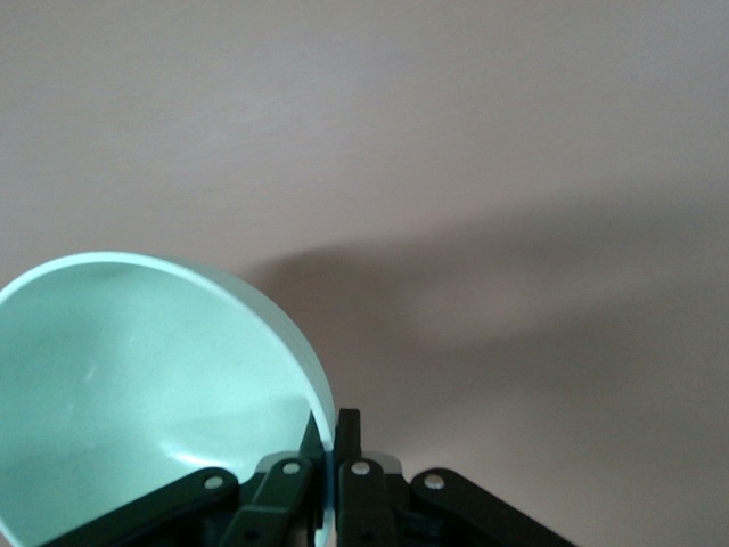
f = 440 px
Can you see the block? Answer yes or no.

no

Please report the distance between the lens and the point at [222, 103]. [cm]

roughly 23.6 cm

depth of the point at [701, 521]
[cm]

roughly 26.1 cm

